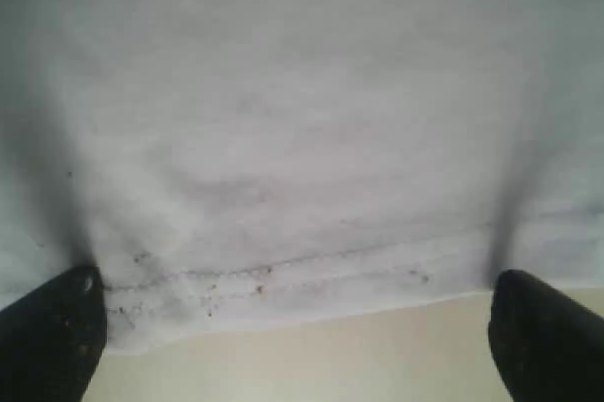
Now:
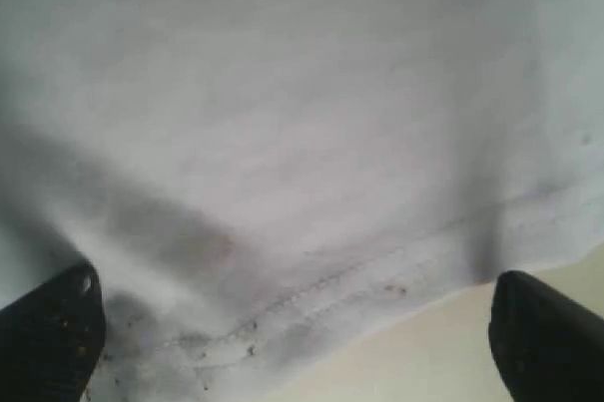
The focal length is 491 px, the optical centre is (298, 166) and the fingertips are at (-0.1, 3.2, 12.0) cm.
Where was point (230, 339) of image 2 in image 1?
[242, 275]
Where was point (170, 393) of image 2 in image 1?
[175, 317]
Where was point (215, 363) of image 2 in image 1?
[223, 294]
